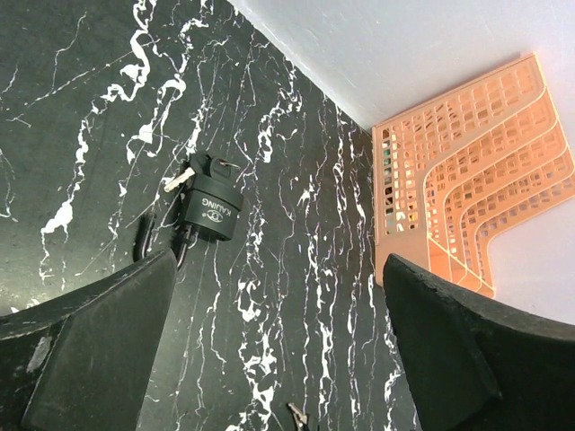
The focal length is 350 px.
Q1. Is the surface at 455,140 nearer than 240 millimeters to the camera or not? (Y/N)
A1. N

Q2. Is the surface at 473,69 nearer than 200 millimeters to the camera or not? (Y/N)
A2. N

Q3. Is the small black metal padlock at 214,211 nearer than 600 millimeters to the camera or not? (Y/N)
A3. Y

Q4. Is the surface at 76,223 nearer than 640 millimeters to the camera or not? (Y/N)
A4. Y

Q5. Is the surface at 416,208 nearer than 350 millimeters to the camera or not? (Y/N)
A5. N

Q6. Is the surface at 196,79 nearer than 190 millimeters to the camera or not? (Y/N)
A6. N

